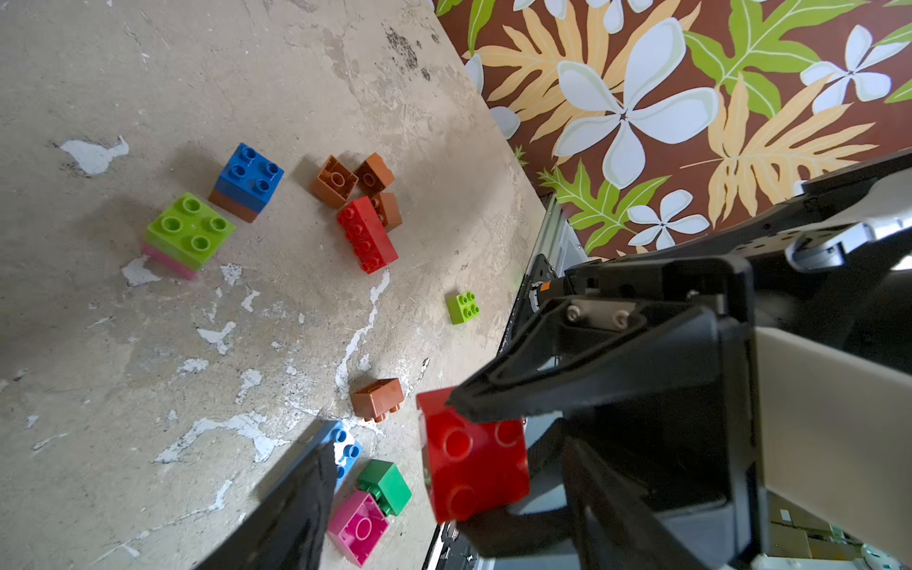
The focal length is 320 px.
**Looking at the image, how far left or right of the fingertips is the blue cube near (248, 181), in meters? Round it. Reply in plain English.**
The left/right gap between the gripper fingers and the blue cube near (248, 181) measures 0.14 meters left.

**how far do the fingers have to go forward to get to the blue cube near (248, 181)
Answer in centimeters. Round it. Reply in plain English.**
The fingertips would draw level with the blue cube near (248, 181) after a forward move of 17 centimeters.

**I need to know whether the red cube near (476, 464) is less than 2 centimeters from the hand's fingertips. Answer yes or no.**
Yes.

